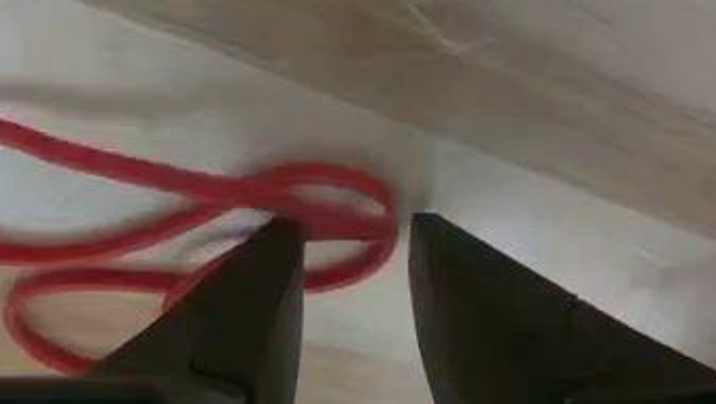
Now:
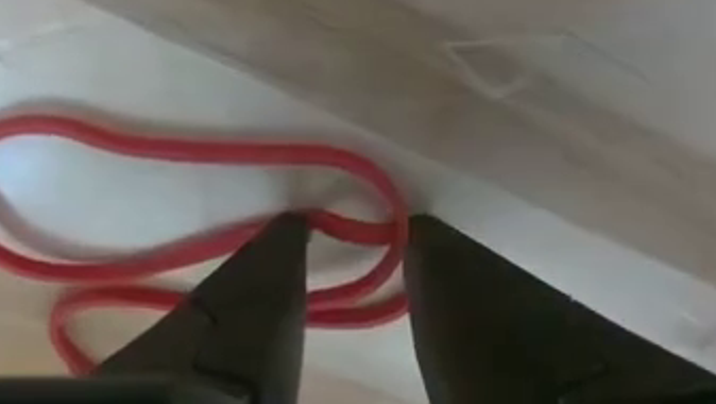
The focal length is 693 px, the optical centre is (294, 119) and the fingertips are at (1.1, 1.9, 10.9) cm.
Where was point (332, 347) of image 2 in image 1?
[315, 316]
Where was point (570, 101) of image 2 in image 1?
[539, 53]
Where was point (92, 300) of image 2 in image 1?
[52, 286]
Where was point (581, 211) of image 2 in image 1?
[549, 163]
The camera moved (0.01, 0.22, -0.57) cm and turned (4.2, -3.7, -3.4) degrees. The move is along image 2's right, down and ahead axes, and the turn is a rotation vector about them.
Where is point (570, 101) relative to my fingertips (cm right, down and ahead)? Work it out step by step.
In image 1: (539, 53)
Lens distortion: small
With the camera's turn undone = (539, 53) rotated by (-4.2, 3.7, 3.4) degrees = (592, 119)
Disparity in x = 592 − 570 = 22 px
Pixels from centre = 592 − 294 = 298 px
Depth = (focal length × move right − pixels from centre × move ahead) ÷ disparity = (693 × 0.01 − 298 × (-0.57)) ÷ 22 = (6.93 − (-169.86)) ÷ 22 = 176.79 ÷ 22 = 8.0 cm
Right of the camera = (x − centre x) × depth ÷ focal length = (570 − 294) × 8.0 ÷ 693 = 3.2 cm
Down from the camera = (y − centre y) × depth ÷ focal length = (101 − 119) × 8.0 ÷ 693 = -0.2 cm
From the fingertips = (right, down, depth) − fingertips = (3.2, -0.2, 8.0) − (1.1, 1.9, 10.9) = (2.1, -2.1, -2.9) cm
Between the fingers? no
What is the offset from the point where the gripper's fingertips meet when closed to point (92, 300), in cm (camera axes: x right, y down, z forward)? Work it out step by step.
In image 1: (52, 286)
Lens distortion: small
With the camera's turn undone = (52, 286) rotated by (-4.2, 3.7, 3.4) degrees = (86, 323)
Disparity in y = 323 − 300 = 23 px
Pixels from centre = 323 − 119 = 204 px
Depth = (focal length × move down − pixels from centre × move ahead) ÷ disparity = (693 × 0.22 − 204 × (-0.57)) ÷ 23 = (152.46 − (-116.28)) ÷ 23 = 268.74 ÷ 23 = 11.7 cm
Right of the camera = (x − centre x) × depth ÷ focal length = (92 − 294) × 11.7 ÷ 693 = -3.4 cm
Down from the camera = (y − centre y) × depth ÷ focal length = (300 − 119) × 11.7 ÷ 693 = 3.1 cm
From the fingertips = (right, down, depth) − fingertips = (-3.4, 3.1, 11.7) − (1.1, 1.9, 10.9) = (-4.5, 1.2, 0.8) cm
Between the fingers? maybe
